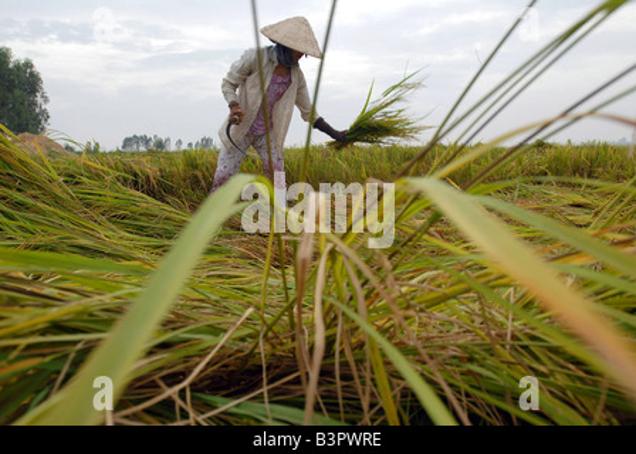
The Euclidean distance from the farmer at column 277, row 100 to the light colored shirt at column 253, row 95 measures 0.20 meters.
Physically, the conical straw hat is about 0.36 meters in length.
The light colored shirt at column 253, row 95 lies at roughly 3.24 meters from the camera.
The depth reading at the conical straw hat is 2.97 meters.
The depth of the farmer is 3.36 meters.
